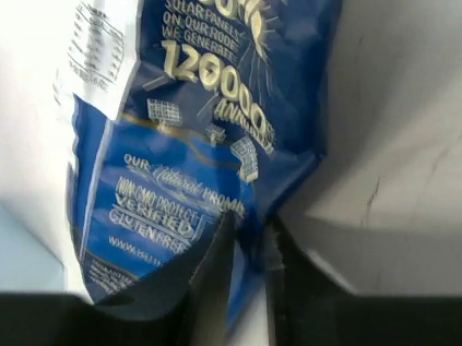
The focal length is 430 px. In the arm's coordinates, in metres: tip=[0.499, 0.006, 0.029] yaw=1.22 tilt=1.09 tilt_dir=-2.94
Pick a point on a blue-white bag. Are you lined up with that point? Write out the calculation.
Blue-white bag: pixel (179, 70)
Spot straight below the gripper: (271, 219)
Error right in the image ≈ 0.002 m
Error up in the image ≈ 0.048 m
Image right, in the arm's axes = (cos(yaw), sin(yaw)) = (cos(1.22), sin(1.22)) = (0.344, 0.939)
Image up, in the arm's axes = (-sin(yaw), cos(yaw)) = (-0.939, 0.344)
Move = error right × image right + error up × image up = 0.002 × (0.344, 0.939) + 0.048 × (-0.939, 0.344) = (-0.044, 0.018) m
New position = tip + move = (0.499, 0.006) + (-0.044, 0.018) = (0.455, 0.024) m
Distance to move = √((-0.044)² + 0.018²) = 0.048 m
Lined up (within 0.02 m)? 0.048 ≥ 0.02, so no
